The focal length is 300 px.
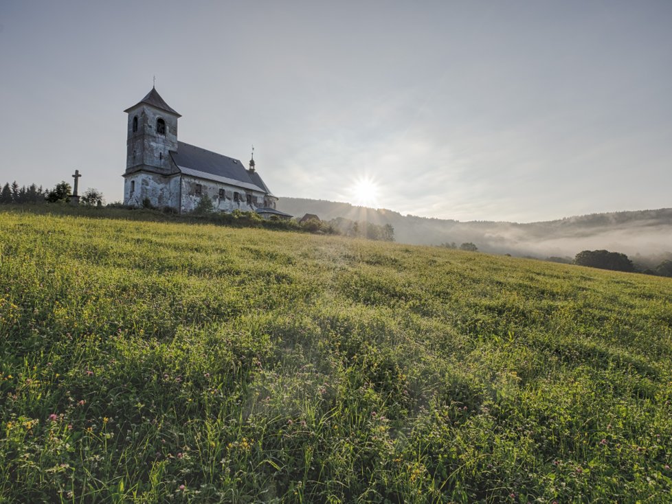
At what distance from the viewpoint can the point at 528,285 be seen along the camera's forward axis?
11.5 metres

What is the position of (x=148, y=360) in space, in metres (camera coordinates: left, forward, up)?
(2.31, 3.68, -1.34)

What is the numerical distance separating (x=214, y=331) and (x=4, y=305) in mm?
2974

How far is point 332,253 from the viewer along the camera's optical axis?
14.0 metres

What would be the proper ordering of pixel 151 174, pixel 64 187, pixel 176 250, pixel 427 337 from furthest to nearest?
pixel 151 174
pixel 64 187
pixel 176 250
pixel 427 337

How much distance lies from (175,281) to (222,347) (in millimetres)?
3185

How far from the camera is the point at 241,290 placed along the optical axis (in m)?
6.72

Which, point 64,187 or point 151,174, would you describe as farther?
point 151,174

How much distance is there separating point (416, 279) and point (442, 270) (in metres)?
2.84

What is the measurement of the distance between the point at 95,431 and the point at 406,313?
5.55 m

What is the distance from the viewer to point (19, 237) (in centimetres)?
823

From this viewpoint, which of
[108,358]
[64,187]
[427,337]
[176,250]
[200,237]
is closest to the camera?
[108,358]

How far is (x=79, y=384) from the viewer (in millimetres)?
3207

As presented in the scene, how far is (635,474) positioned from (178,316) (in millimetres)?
6045

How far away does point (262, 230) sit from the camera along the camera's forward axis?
2169cm

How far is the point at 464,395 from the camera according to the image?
3936 millimetres

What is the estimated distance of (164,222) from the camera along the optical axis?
1961cm

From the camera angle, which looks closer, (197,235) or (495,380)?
(495,380)

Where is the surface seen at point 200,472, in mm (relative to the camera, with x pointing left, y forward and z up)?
(1147, 2547, -1877)

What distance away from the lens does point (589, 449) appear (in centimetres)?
324

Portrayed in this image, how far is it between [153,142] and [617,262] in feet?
264

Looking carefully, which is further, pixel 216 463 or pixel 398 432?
pixel 398 432

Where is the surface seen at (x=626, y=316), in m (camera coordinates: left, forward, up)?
(-8.43, 8.68, -1.88)
